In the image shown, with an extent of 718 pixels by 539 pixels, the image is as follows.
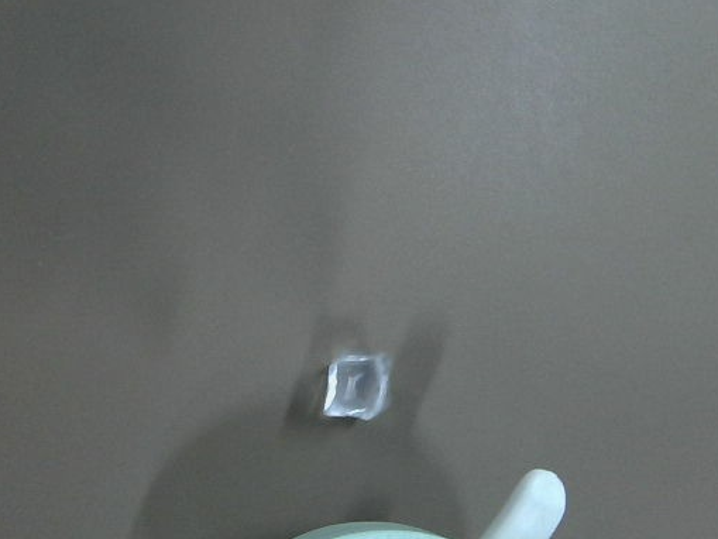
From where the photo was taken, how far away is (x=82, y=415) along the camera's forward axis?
0.24m

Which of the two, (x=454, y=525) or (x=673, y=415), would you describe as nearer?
(x=454, y=525)

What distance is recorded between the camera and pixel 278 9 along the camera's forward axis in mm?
262

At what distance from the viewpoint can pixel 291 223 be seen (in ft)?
0.86

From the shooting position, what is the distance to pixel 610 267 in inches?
11.64

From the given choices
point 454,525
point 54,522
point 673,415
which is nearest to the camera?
point 54,522

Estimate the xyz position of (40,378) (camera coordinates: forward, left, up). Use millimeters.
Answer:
(237, 116, -40)

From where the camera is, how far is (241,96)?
0.846ft

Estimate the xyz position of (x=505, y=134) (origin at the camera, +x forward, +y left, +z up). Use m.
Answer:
(0.285, -0.064, 0.058)

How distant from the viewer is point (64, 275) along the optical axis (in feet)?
0.79

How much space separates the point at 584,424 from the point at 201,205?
0.19 metres

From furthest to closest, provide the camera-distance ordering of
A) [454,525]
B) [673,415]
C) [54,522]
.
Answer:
[673,415] > [454,525] > [54,522]

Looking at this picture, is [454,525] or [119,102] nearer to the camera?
[119,102]

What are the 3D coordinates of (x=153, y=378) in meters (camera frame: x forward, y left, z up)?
(0.247, 0.078, -0.041)

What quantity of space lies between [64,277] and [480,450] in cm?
18.0

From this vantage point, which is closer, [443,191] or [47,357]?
[47,357]

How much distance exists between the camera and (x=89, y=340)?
0.24m

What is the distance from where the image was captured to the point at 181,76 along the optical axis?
0.25m

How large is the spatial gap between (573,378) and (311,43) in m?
0.18

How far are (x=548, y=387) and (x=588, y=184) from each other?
3.63 inches

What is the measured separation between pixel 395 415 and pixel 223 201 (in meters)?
0.11

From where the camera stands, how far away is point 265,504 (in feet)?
0.84

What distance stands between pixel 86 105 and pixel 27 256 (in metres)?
0.06
